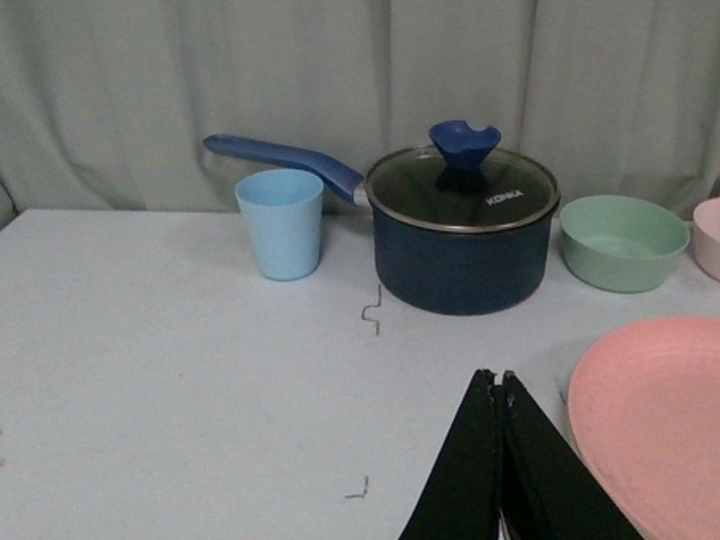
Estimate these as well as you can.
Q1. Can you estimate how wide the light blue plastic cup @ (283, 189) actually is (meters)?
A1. Approx. 0.064 meters

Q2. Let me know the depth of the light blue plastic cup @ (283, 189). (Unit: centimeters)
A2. Approx. 58.4 centimeters

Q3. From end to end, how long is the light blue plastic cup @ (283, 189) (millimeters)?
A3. Approx. 100 millimeters

